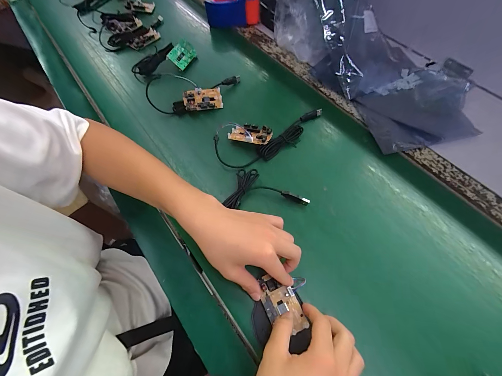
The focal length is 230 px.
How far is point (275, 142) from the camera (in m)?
0.413
